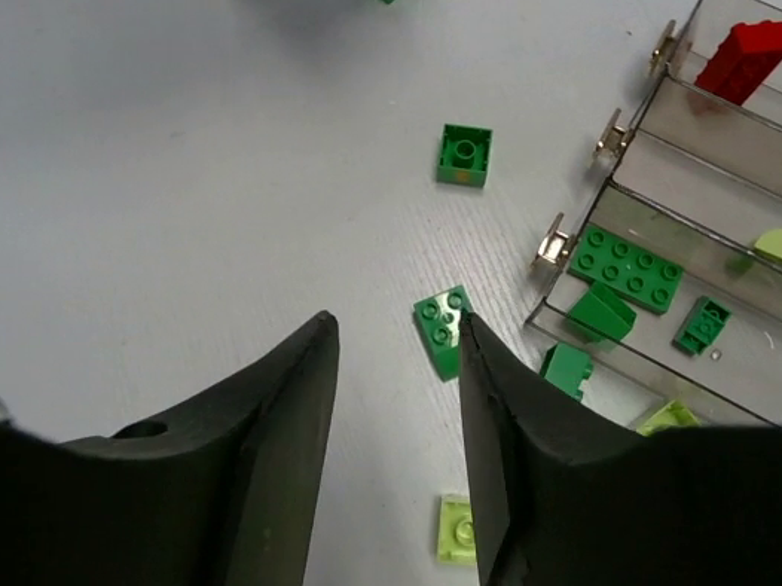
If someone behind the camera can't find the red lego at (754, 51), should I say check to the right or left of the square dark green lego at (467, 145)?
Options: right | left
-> right
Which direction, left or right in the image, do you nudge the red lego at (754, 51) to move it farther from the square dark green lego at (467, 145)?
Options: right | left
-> right
